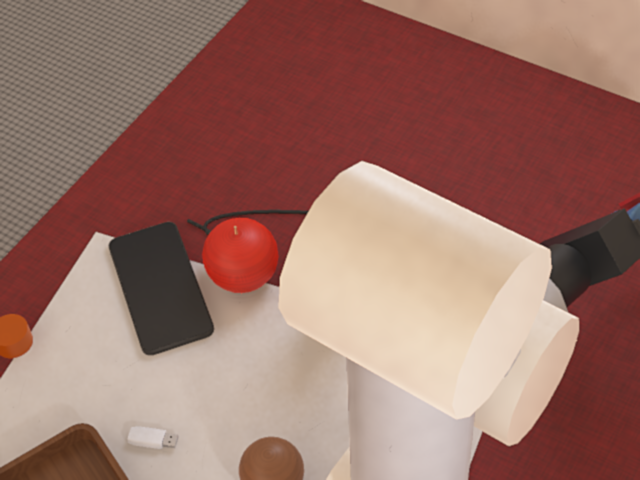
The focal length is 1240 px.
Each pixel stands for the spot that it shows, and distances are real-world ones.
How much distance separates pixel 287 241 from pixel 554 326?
0.414 meters

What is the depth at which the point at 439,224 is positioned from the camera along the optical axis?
68.7 cm

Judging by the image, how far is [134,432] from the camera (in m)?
1.125

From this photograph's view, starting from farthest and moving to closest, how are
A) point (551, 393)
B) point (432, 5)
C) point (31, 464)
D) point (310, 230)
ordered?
point (432, 5)
point (31, 464)
point (551, 393)
point (310, 230)

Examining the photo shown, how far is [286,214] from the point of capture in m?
1.284

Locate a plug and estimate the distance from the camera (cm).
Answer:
[151, 438], 112.0 cm

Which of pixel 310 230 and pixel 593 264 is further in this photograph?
pixel 593 264

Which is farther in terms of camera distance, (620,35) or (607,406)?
(620,35)

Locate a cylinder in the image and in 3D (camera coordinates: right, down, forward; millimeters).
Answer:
(14, 336), at (-291, 92, 1182)

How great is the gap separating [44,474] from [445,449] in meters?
0.459

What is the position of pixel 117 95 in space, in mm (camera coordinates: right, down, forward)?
(-384, -274, 2352)

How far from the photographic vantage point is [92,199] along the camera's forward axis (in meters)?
1.313

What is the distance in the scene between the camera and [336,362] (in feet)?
3.832

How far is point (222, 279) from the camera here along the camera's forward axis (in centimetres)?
118.6

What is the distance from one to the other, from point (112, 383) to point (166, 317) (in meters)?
0.083

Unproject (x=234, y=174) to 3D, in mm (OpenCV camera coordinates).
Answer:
(-91, -70, 1323)

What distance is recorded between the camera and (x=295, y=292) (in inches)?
27.88

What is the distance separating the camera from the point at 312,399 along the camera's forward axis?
1145mm

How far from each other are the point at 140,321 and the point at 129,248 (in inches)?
3.64
